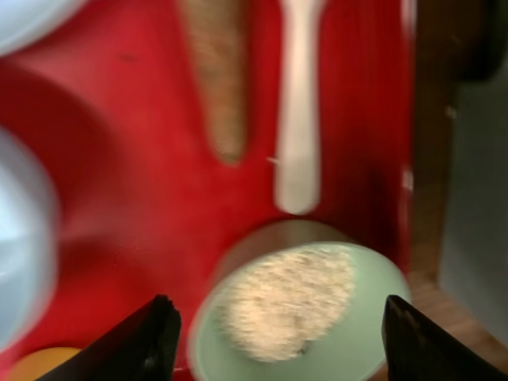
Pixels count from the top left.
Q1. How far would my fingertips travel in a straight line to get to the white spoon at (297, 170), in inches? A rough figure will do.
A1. 4 in.

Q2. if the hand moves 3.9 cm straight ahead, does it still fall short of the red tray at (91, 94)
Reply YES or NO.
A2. YES.

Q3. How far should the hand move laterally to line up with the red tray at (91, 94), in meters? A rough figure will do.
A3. Left 0.09 m.

